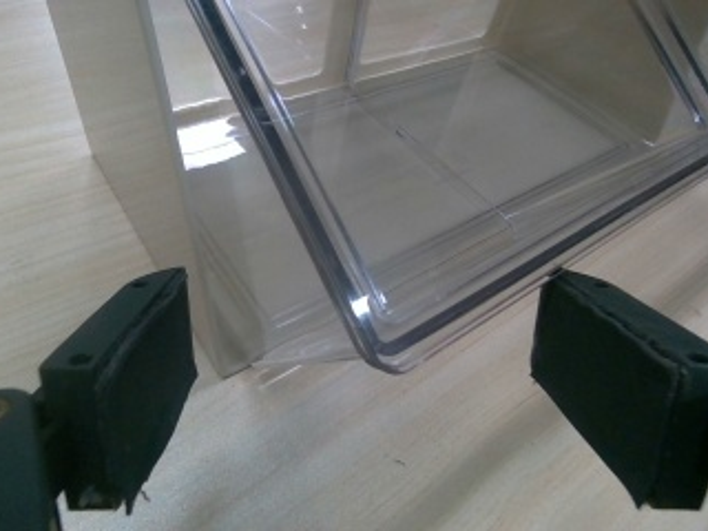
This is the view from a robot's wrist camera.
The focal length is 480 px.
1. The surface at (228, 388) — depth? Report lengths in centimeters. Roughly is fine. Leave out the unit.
15
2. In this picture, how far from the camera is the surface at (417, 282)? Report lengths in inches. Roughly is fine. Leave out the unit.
7
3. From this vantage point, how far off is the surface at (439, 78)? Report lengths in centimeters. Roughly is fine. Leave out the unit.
29
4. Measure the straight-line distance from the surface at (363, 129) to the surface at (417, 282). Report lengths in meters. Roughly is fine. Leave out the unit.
0.10
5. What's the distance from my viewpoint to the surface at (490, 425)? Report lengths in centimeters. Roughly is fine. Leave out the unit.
16
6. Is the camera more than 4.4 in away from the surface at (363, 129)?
yes
